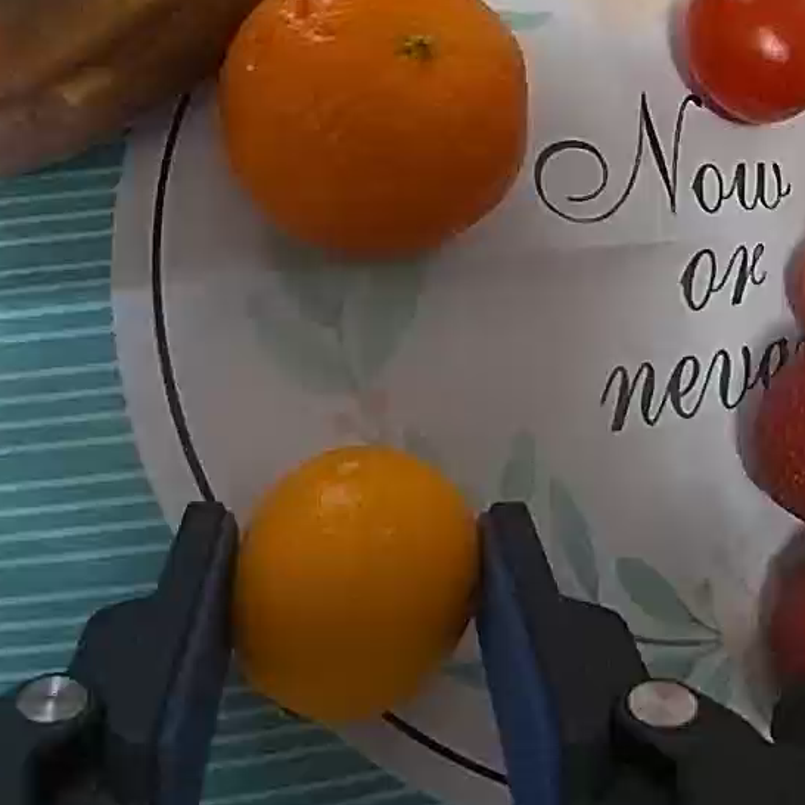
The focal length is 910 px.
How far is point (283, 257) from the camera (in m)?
0.145
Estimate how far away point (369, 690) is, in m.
0.108
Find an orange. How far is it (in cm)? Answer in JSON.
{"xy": [375, 86], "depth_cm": 11.7}
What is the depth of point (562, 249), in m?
0.155
